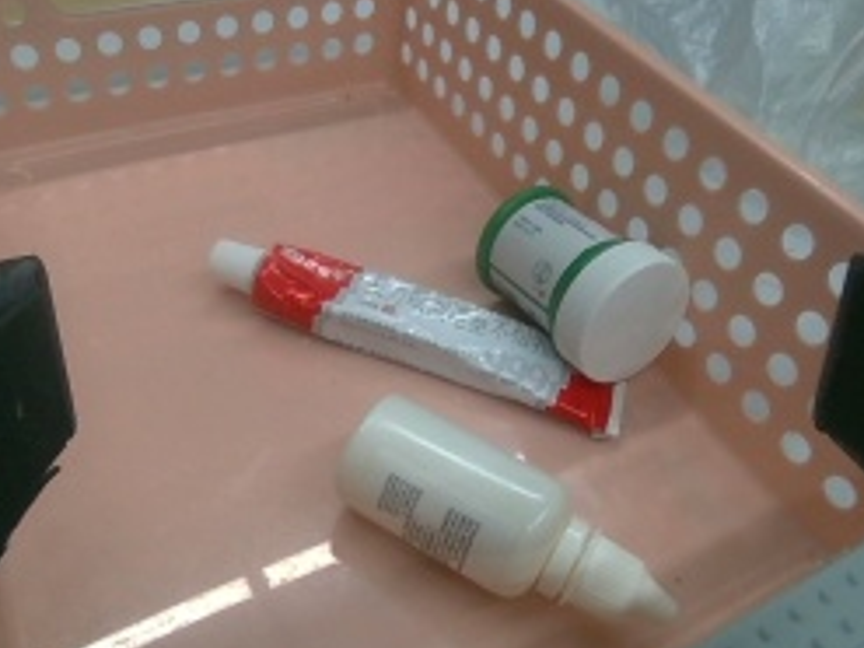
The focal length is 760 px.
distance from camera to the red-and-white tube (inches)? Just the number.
9.0

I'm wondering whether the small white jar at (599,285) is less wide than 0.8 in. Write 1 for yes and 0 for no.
0

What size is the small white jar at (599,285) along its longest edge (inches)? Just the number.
2.5

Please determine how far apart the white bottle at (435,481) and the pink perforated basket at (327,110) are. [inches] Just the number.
8.0

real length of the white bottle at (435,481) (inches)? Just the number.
3.3

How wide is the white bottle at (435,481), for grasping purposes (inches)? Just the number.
1.1

